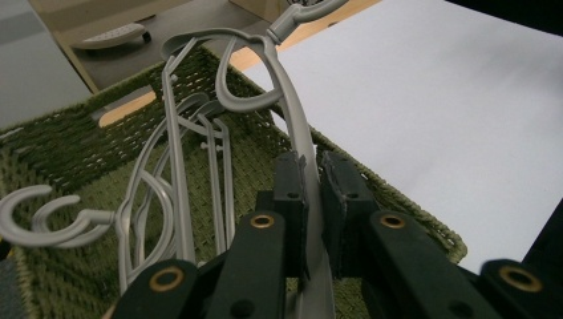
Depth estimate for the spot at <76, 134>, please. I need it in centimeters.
35.1 cm
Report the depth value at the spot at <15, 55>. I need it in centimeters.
108.6 cm
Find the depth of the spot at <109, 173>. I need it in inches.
15.7 in
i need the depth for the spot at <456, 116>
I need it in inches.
17.8 in
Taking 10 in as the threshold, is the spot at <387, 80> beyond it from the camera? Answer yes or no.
yes
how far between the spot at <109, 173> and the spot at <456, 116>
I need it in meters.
0.525 m
